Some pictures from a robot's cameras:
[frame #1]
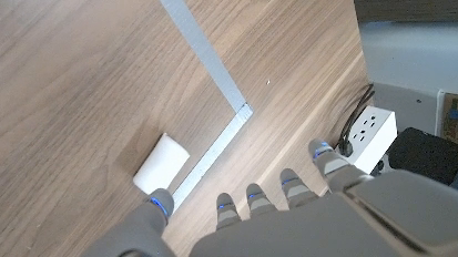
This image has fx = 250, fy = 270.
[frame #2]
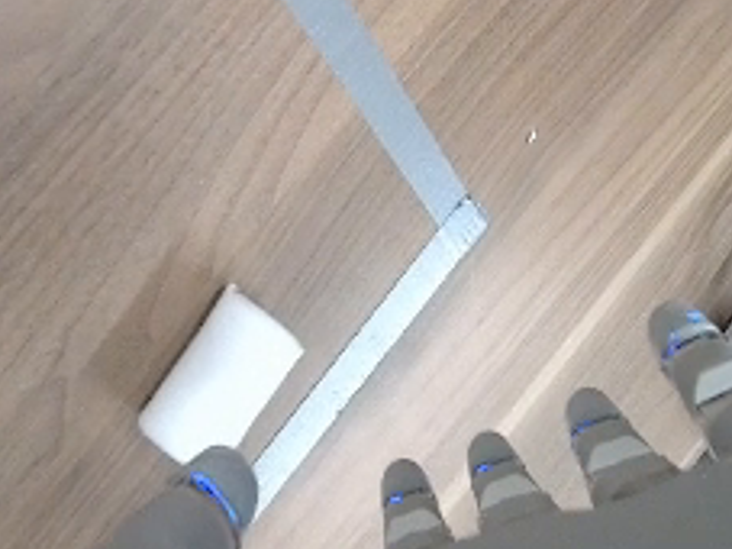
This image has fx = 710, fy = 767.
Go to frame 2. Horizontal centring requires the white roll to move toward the right.
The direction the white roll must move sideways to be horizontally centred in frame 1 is right.
